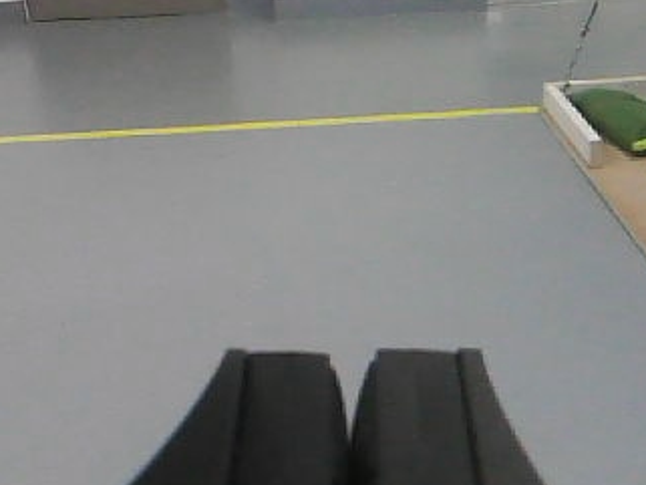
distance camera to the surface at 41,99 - 3.39 m
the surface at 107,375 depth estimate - 1.82 m
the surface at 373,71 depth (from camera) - 3.48 m
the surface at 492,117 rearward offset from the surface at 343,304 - 0.95 m
